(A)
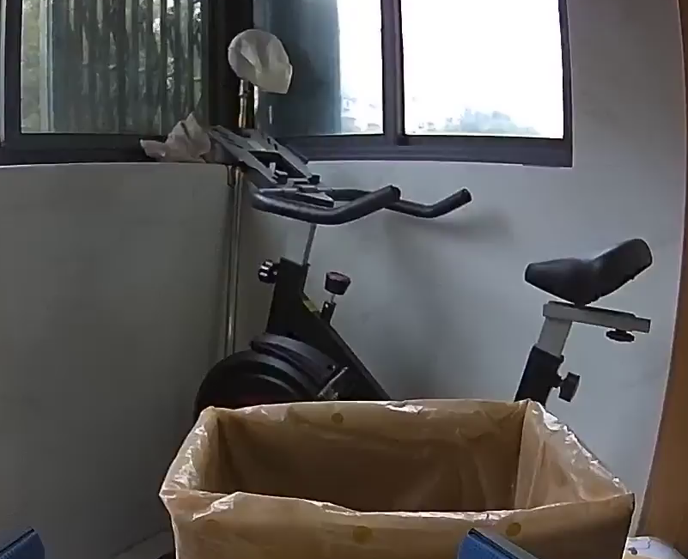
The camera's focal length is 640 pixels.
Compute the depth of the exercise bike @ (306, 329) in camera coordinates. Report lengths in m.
1.33

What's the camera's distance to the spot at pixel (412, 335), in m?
1.62

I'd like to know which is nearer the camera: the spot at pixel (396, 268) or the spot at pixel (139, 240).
spot at pixel (139, 240)

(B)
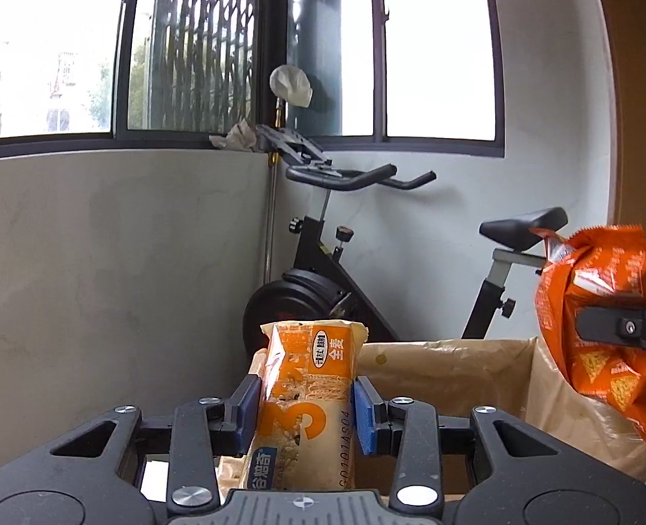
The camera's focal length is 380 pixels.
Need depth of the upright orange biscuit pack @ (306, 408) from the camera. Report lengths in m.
0.12

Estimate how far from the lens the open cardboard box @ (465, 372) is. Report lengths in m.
0.31

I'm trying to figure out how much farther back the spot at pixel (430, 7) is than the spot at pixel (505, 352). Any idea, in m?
0.86

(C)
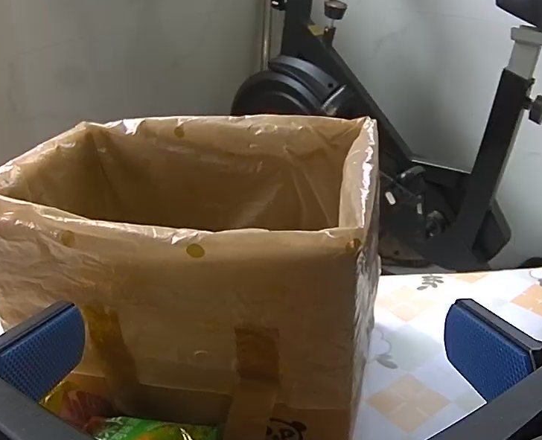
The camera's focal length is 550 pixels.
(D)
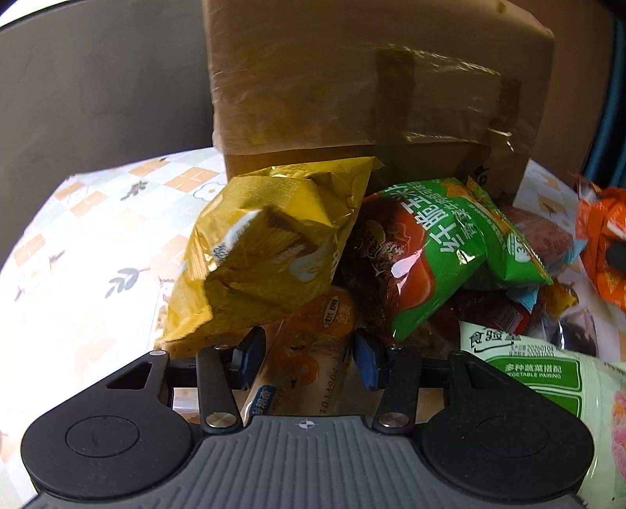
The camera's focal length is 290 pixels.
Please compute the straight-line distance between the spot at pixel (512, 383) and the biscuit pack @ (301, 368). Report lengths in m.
0.09

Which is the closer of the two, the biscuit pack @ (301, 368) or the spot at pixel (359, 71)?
biscuit pack @ (301, 368)

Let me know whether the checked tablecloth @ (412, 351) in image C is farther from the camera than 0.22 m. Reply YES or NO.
YES.

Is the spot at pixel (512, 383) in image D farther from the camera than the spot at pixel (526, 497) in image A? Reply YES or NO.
NO.

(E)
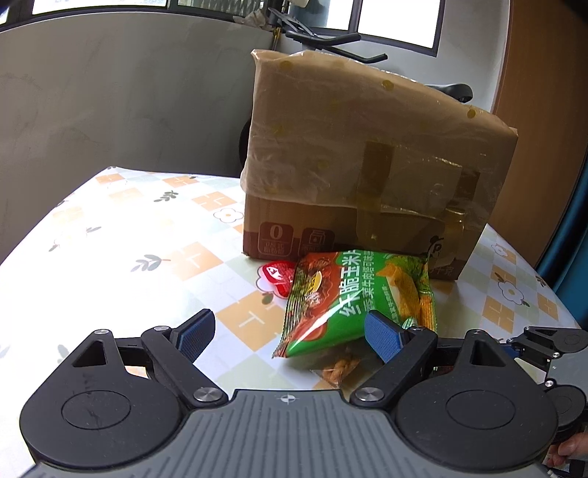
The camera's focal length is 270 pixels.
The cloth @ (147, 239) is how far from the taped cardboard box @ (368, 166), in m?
0.26

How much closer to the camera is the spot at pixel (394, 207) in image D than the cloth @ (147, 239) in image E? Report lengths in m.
0.14

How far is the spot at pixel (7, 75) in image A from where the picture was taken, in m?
1.25

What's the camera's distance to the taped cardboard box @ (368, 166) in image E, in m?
0.23

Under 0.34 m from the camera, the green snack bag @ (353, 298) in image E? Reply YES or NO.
YES.

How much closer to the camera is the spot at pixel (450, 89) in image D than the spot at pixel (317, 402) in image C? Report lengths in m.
0.20

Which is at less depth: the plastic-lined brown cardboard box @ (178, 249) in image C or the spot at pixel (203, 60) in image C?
plastic-lined brown cardboard box @ (178, 249) in image C

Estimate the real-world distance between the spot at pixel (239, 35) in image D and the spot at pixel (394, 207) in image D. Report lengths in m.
0.14

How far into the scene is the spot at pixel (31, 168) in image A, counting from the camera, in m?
1.14

